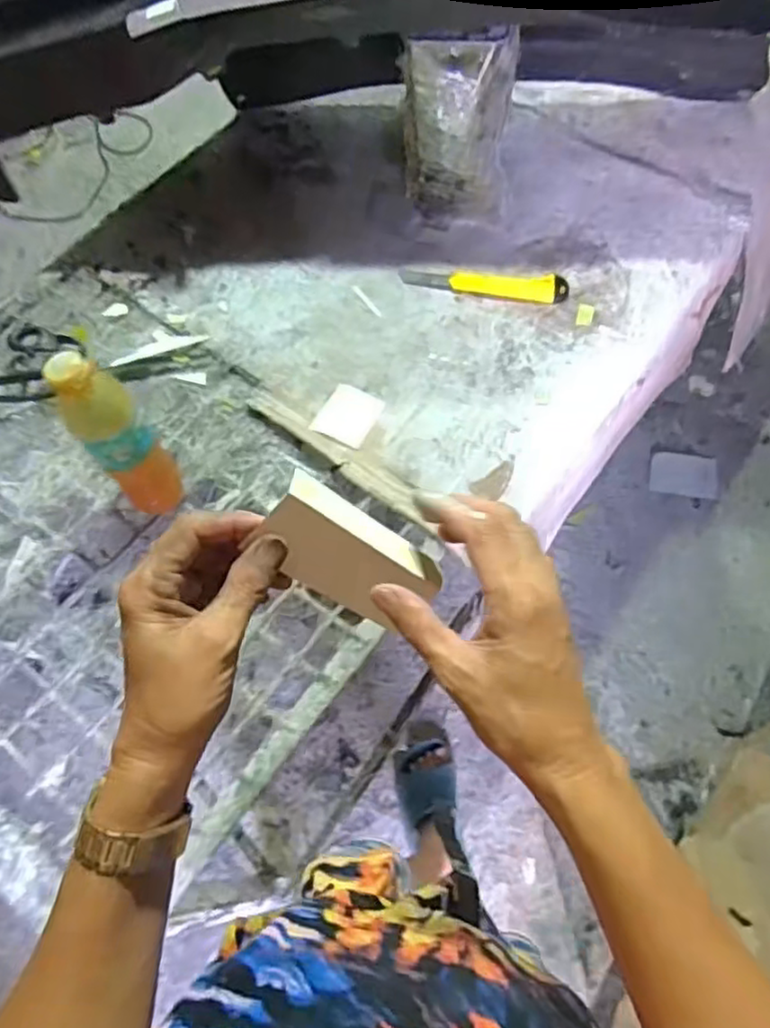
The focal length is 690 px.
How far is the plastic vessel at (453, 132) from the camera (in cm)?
80.3
